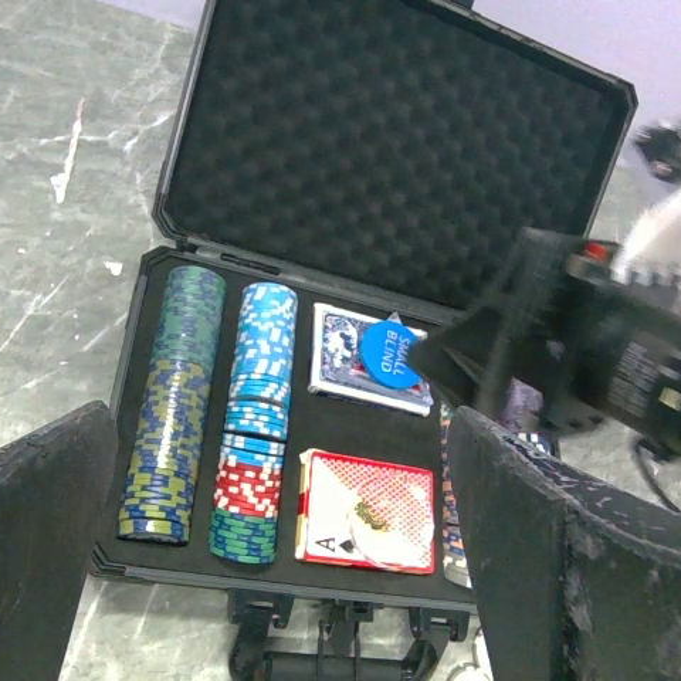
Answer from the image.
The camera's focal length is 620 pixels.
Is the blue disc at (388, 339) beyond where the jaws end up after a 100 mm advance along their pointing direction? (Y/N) Y
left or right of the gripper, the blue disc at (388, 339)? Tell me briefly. From what I can see, right.
